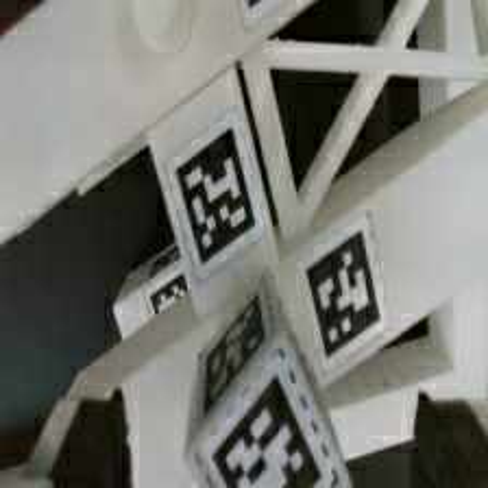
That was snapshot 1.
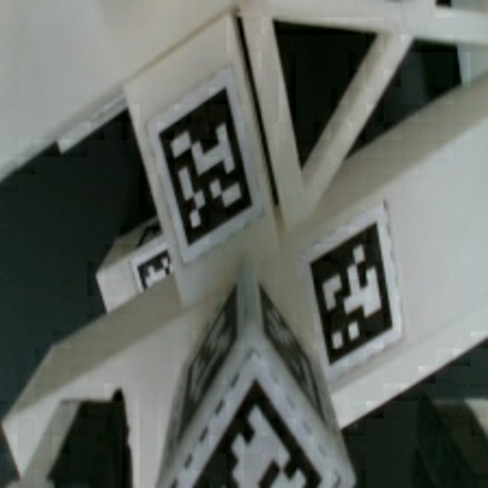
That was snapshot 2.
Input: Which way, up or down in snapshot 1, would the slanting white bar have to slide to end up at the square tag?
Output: down
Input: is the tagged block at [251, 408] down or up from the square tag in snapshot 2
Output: down
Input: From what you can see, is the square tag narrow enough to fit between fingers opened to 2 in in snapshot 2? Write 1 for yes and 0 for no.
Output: 1
